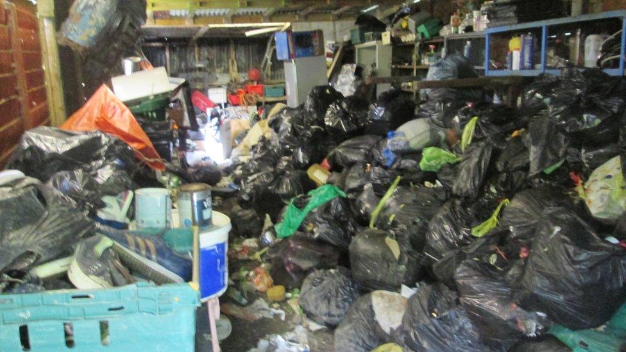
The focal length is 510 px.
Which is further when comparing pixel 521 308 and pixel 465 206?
pixel 465 206

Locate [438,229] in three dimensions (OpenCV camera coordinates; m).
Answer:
(0.68, 0.29, 2.77)

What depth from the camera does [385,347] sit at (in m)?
2.45

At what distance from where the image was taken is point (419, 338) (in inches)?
89.1

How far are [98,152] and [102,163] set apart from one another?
0.20 meters

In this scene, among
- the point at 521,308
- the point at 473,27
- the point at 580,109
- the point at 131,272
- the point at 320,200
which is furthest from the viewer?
the point at 473,27

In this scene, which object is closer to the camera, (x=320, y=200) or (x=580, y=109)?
(x=580, y=109)

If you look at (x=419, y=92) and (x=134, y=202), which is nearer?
(x=134, y=202)

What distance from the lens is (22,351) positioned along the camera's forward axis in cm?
116

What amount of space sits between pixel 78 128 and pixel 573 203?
2.85 m

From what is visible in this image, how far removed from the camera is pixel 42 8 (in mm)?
3525

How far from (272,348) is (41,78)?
245 centimetres

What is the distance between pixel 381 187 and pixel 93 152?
1.89 metres

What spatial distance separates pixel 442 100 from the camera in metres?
3.95

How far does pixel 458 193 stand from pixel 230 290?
5.60ft

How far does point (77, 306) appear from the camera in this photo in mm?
1168

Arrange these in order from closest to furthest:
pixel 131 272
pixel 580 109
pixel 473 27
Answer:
pixel 131 272, pixel 580 109, pixel 473 27

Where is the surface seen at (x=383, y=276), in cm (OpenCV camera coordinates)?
(39, 56, 282)

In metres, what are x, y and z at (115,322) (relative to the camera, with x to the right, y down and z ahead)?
(-0.46, 0.34, 1.17)

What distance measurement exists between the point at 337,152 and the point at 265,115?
394 centimetres

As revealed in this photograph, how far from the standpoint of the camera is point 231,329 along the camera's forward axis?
309 centimetres

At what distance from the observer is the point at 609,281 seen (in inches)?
72.0

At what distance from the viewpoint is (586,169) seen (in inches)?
103
